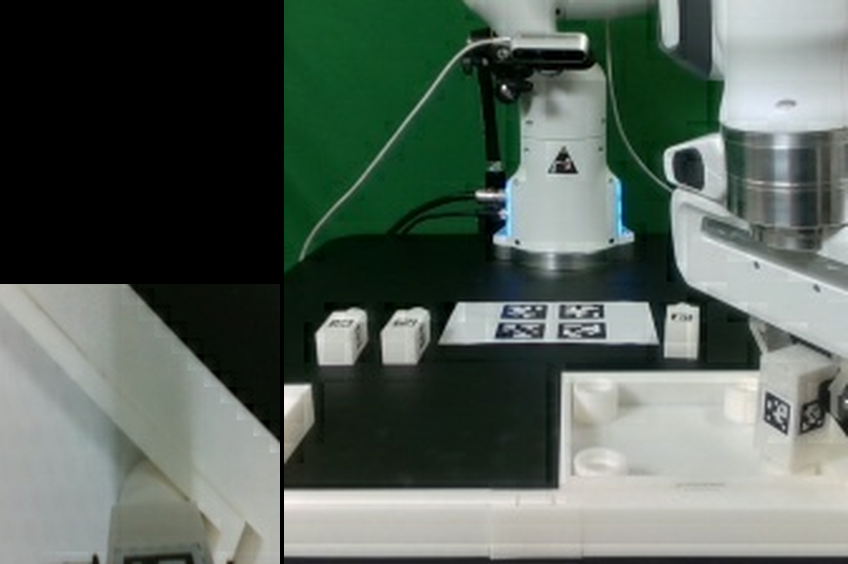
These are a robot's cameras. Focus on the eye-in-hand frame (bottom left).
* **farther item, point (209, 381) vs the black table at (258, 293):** the black table at (258, 293)
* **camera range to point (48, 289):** 11.7 centimeters
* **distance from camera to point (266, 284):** 13.9 centimeters
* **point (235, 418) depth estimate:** 11.9 centimeters
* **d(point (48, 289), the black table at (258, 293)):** 8.7 centimeters
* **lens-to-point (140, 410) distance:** 12.0 centimeters
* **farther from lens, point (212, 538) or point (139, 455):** point (139, 455)
